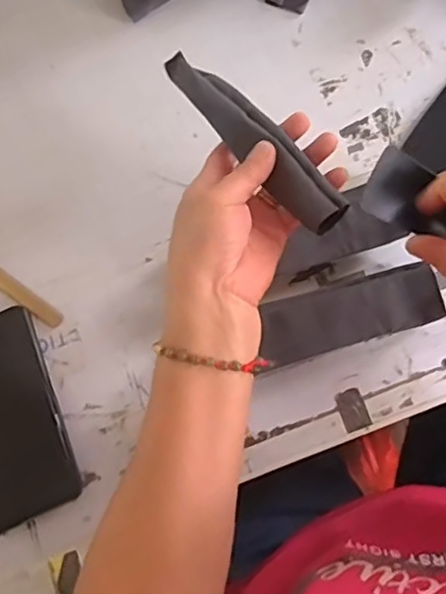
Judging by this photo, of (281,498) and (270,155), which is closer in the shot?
(270,155)

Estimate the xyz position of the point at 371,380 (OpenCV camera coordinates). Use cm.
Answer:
(12.6, 6.8, 51.3)

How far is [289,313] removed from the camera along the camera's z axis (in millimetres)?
493

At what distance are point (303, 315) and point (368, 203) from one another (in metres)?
0.154

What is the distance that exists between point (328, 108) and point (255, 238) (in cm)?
22.9

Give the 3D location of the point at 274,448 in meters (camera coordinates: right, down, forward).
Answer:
(0.044, 0.122, 0.511)

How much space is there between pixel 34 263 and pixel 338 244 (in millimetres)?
271

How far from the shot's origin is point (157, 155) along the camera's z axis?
565mm

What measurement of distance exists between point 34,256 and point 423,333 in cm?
35.0

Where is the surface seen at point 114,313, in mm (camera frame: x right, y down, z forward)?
(-92, 12, 541)

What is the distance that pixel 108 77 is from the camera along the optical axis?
58.2 centimetres

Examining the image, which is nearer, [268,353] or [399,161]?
[399,161]

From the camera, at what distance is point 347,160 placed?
0.547 metres

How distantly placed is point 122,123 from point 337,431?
0.342m

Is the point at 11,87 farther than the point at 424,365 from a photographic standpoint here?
Yes

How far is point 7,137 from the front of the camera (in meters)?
0.584

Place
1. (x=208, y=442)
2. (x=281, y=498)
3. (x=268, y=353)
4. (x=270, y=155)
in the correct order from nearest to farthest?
(x=208, y=442), (x=270, y=155), (x=268, y=353), (x=281, y=498)

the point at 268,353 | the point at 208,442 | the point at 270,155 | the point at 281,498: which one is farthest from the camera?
the point at 281,498

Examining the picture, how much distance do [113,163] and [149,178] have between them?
3.9 centimetres

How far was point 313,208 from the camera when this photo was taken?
0.388 m

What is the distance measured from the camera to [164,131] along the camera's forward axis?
56.6cm

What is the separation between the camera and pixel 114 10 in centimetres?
59.1

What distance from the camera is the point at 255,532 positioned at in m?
0.532
